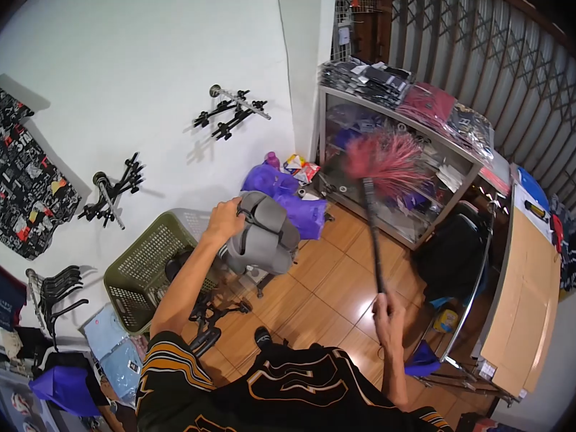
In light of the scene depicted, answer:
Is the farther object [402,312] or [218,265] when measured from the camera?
[218,265]

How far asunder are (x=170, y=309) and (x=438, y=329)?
5.463 feet

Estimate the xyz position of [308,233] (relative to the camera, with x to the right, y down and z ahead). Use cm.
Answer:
(11.5, 9.8, 126.2)

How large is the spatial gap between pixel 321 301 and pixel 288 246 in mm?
982

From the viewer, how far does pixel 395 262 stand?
1.603 meters

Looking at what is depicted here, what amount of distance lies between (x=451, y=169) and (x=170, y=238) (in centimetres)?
161.8

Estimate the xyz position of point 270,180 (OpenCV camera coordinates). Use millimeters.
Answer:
(-102, -208, 1271)

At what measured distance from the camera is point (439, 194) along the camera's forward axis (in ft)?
4.093

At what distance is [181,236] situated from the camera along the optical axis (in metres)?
1.141

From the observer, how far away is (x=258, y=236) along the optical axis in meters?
0.579

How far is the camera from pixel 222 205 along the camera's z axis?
523mm

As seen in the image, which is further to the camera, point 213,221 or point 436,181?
point 436,181

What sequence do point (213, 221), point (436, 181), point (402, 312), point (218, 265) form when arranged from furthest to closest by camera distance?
point (218, 265)
point (436, 181)
point (213, 221)
point (402, 312)

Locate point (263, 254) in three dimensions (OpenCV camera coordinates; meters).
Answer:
(-0.067, 0.105, 0.591)

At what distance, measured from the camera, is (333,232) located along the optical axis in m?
1.799

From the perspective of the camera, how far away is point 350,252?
67.46 inches

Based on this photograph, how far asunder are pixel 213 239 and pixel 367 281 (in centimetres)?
139.2

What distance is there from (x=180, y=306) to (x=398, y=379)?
1.607 feet

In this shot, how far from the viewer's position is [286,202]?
1.216 meters

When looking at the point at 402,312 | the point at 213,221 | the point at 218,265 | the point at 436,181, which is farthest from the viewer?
the point at 218,265

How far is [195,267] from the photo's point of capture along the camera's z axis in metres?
0.422

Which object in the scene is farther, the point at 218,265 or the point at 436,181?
the point at 218,265

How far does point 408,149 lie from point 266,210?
41.3 centimetres
